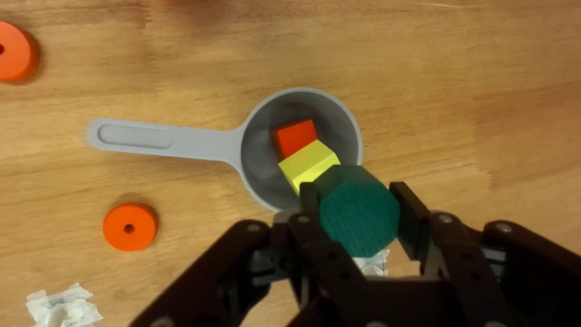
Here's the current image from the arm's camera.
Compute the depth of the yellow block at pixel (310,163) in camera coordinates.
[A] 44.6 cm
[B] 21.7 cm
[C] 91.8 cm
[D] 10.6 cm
[B]
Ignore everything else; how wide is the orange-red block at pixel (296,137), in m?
0.020 m
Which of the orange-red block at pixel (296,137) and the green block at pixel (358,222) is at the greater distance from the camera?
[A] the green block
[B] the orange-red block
[B]
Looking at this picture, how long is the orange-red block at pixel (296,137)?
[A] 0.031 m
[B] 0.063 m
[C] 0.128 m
[A]
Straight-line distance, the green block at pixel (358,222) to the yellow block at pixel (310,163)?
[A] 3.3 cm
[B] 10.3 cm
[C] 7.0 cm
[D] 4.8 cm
[C]
